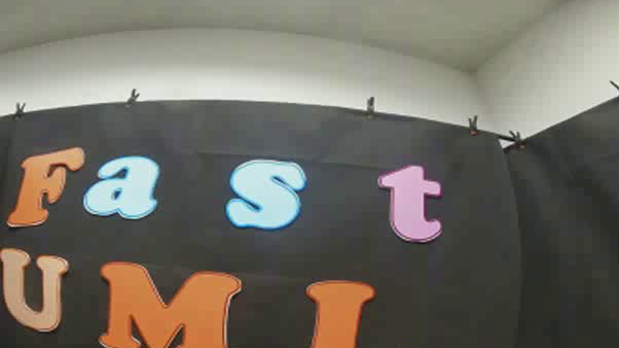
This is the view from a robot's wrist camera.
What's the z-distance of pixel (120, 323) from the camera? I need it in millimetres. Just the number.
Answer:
666
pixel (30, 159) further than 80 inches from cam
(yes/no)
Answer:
No.
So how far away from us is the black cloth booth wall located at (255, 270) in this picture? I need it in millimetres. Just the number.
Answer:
785
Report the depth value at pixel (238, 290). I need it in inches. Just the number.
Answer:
29.6
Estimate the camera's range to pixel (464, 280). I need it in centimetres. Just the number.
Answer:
85.8
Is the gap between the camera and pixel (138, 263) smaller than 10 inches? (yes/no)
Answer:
No.
